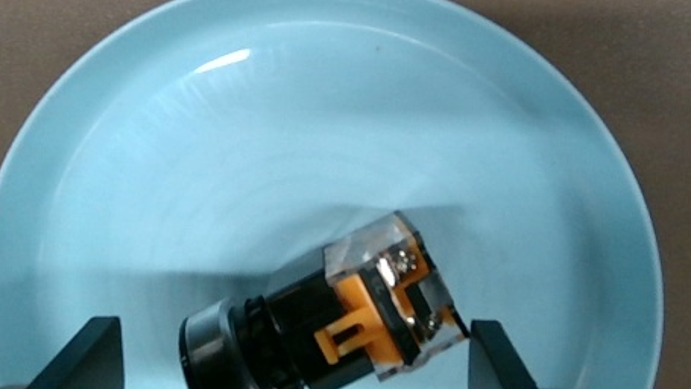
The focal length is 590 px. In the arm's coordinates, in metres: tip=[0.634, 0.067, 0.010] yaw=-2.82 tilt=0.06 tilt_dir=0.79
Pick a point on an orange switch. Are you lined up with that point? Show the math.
Orange switch: at (324, 324)
Where the gripper would land: (295, 352)
Offset right in the image ≈ 0.009 m
Offset up in the image ≈ 0.015 m
Image right, in the arm's axes = (cos(yaw), sin(yaw)) = (cos(-2.82), sin(-2.82)) = (-0.949, -0.316)
Image up, in the arm's axes = (-sin(yaw), cos(yaw)) = (0.316, -0.949)
Move = offset right · image right + offset up · image up = 0.009 · (-0.949, -0.316) + 0.015 · (0.316, -0.949) = (-0.004, -0.017) m
Target = tip + move = (0.634, 0.067) + (-0.004, -0.017) = (0.630, 0.050) m
Distance to move = √((-0.004)² + (-0.017)²) = 0.017 m
Lined up (within 0.02 m)? 0.017 < 0.02, so yes
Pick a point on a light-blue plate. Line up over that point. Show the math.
Light-blue plate: at (146, 155)
Where the gripper would land: (295, 352)
Offset right in the image ≈ -0.042 m
Offset up in the image ≈ 0.055 m
Image right, in the arm's axes = (cos(yaw), sin(yaw)) = (cos(-2.82), sin(-2.82)) = (-0.949, -0.316)
Image up, in the arm's axes = (-sin(yaw), cos(yaw)) = (0.316, -0.949)
Move = offset right · image right + offset up · image up = -0.042 · (-0.949, -0.316) + 0.055 · (0.316, -0.949) = (0.057, -0.039) m
Target = tip + move = (0.634, 0.067) + (0.057, -0.039) = (0.691, 0.028) m
Distance to move = √(0.057² + (-0.039)²) = 0.069 m
Lined up to begin with (within 0.02 m)? 0.069 ≥ 0.02, so no
